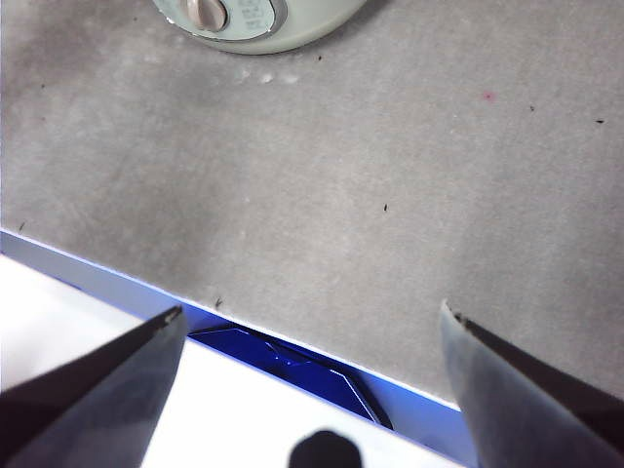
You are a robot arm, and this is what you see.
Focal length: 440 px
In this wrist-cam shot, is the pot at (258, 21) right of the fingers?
no

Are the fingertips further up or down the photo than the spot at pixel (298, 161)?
down

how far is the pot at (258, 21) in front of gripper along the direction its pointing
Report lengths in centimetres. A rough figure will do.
approx. 28 centimetres

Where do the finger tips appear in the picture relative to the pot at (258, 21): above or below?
below

